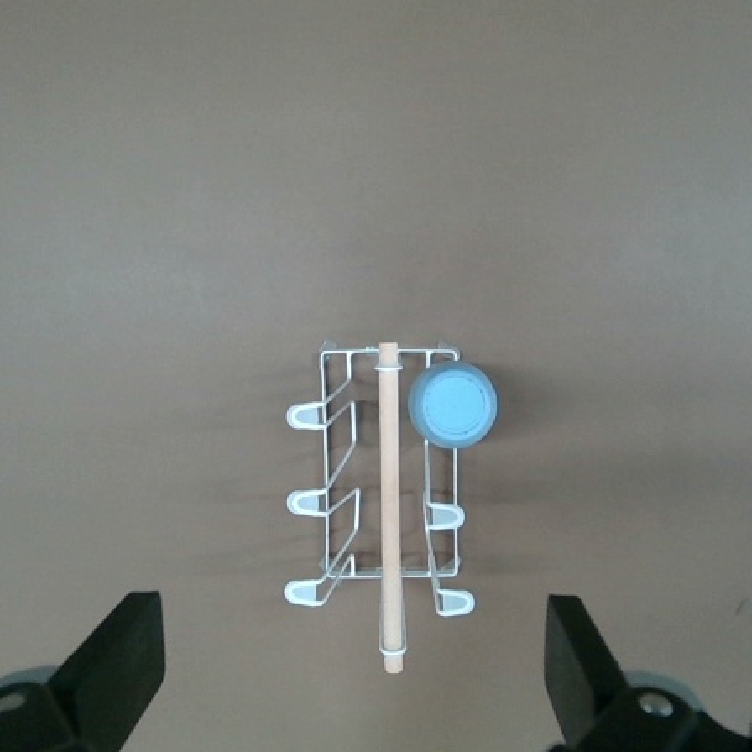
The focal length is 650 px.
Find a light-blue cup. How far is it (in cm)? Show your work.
Position in the image: (450, 398)
Endpoints: (408, 404), (496, 404)
Size in the image = 496 - 408 = 88 px
Real size ~ 6.5 cm
Distance from the camera = focal length * real size / size in the image = 650 * 6.5 / 88 = 48.0 cm
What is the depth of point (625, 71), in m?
0.612
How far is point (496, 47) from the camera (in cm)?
61.1
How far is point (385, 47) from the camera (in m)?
0.611
